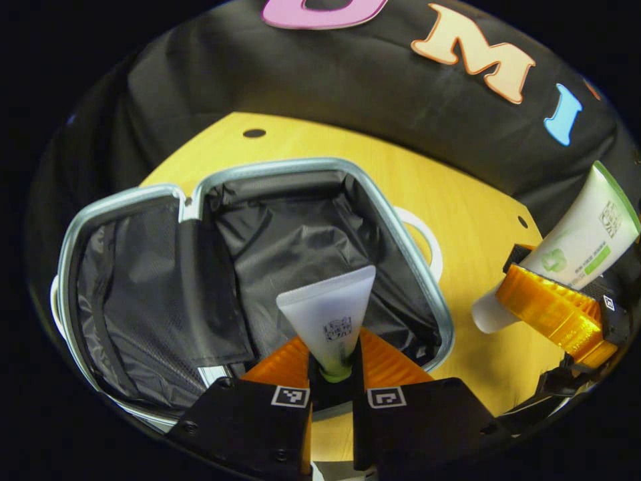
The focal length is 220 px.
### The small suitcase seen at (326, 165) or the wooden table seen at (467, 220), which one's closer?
The small suitcase is closer.

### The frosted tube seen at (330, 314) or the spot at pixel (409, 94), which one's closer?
The frosted tube seen at (330, 314) is closer.

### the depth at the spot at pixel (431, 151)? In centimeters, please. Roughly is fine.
Roughly 47 cm from the viewpoint.

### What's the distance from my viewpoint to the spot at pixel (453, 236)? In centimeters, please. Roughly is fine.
That's 34 cm.

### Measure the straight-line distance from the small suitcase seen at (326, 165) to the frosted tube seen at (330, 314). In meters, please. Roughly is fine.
roughly 0.24 m

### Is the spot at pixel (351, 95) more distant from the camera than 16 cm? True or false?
true

